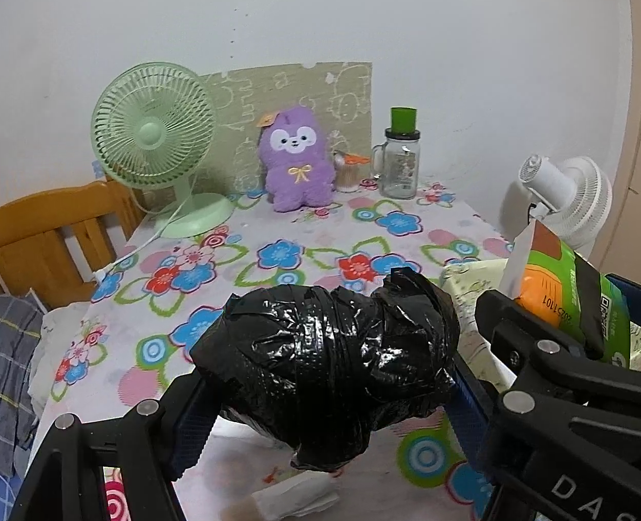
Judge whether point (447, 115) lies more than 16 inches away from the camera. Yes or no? yes
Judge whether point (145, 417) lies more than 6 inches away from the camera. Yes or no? no
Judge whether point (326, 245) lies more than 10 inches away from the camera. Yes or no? yes
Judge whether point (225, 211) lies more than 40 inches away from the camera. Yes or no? no
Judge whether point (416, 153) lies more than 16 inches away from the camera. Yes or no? yes
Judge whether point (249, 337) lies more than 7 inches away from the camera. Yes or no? no
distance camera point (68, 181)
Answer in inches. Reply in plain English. 23.8 inches, roughly.
